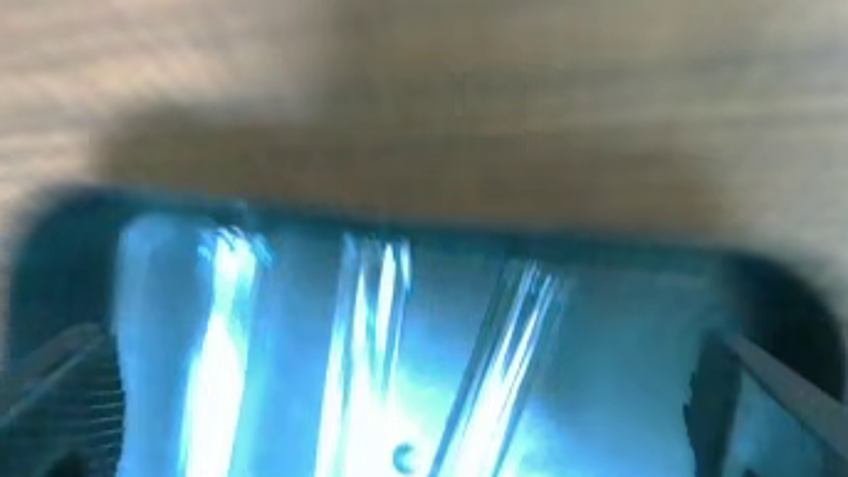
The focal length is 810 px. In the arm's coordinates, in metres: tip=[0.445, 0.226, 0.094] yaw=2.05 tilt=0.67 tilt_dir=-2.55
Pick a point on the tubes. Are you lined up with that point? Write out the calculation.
Tubes: at (354, 359)
Going straight down, the gripper lands at: (478, 277)
Offset right in the image ≈ -0.030 m
Offset up in the image ≈ -0.021 m
Image right, in the arm's axes = (cos(yaw), sin(yaw)) = (cos(2.05), sin(2.05)) = (-0.461, 0.887)
Image up, in the arm's axes = (-sin(yaw), cos(yaw)) = (-0.887, -0.461)
Move = offset right × image right + offset up × image up = -0.030 × (-0.461, 0.887) + (-0.021) × (-0.887, -0.461) = (0.032, -0.017) m
Goal = tip + move = (0.445, 0.226) + (0.032, -0.017) = (0.477, 0.209) m
Distance to move = √(0.032² + (-0.017)²) = 0.036 m
Lined up (within 0.02 m)? 0.036 ≥ 0.02, so no
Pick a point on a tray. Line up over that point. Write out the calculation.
Tray: at (60, 260)
Going straight down, the gripper lands at: (478, 277)
Offset right in the image ≈ -0.105 m
Offset up in the image ≈ 0.003 m
Image right, in the arm's axes = (cos(yaw), sin(yaw)) = (cos(2.05), sin(2.05)) = (-0.461, 0.887)
Image up, in the arm's axes = (-sin(yaw), cos(yaw)) = (-0.887, -0.461)
Move = offset right × image right + offset up × image up = -0.105 × (-0.461, 0.887) + 0.003 × (-0.887, -0.461) = (0.046, -0.095) m
Goal = tip + move = (0.445, 0.226) + (0.046, -0.095) = (0.491, 0.131) m
Distance to move = √(0.046² + (-0.095)²) = 0.106 m
Lined up to begin with (within 0.02 m)? 0.106 ≥ 0.02, so no
